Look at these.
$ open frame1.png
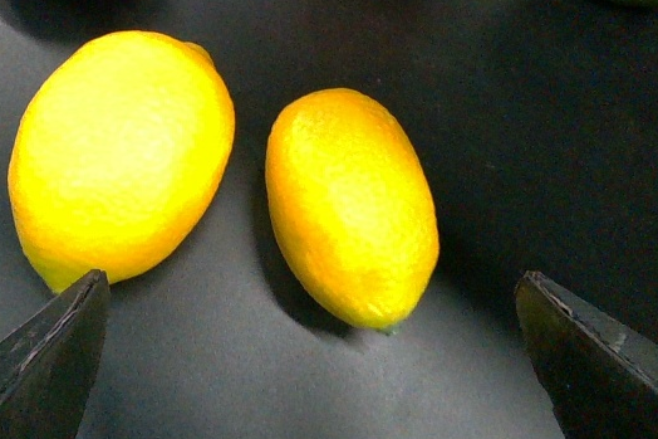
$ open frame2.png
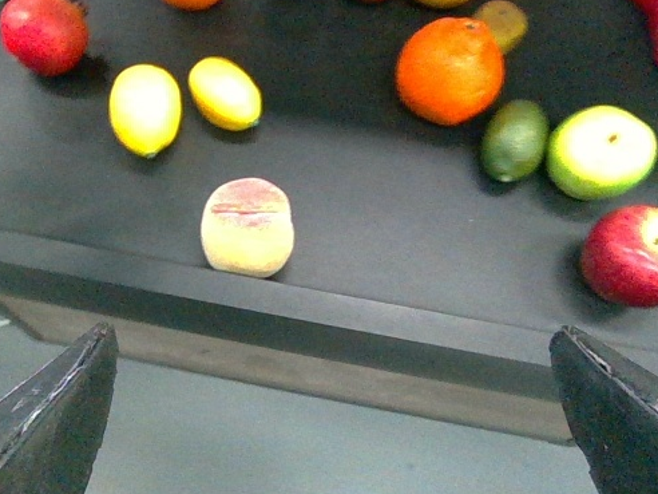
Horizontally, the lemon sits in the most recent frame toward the left.
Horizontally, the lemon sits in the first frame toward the left.
